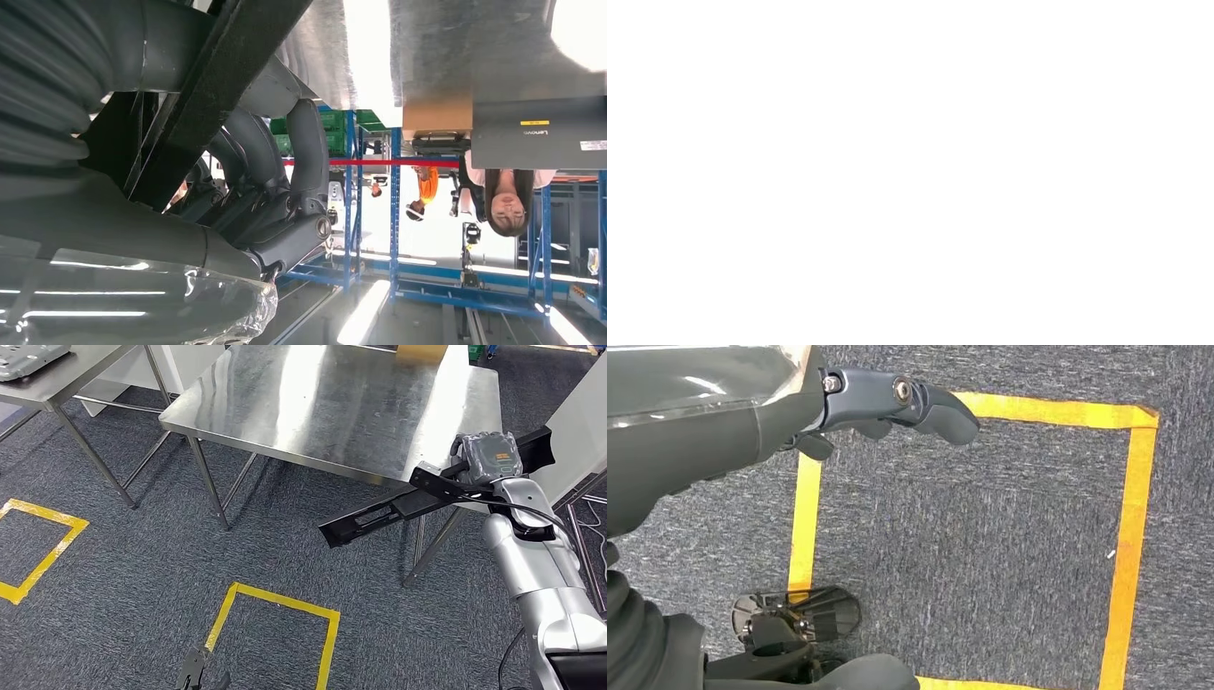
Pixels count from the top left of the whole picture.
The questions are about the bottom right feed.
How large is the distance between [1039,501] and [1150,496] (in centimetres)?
13.9

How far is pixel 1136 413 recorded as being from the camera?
1.613ft

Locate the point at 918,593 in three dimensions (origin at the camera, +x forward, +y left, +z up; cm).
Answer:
(48.3, -0.9, -9.5)

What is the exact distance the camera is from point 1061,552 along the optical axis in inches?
19.54

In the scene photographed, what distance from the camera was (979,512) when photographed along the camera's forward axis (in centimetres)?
48.6

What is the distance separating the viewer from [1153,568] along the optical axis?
0.501m

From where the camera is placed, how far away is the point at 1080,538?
1.632ft

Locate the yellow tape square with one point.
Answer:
(1128, 534)

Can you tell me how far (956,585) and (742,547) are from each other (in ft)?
0.901

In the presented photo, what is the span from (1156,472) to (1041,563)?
0.181m

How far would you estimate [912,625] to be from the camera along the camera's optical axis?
0.484 metres

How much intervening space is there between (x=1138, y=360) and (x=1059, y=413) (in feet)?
0.385

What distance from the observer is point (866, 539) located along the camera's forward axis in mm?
477

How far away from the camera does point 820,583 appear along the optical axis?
1.556ft

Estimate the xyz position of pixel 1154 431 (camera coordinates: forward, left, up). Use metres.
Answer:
(0.495, -0.301, 0.105)
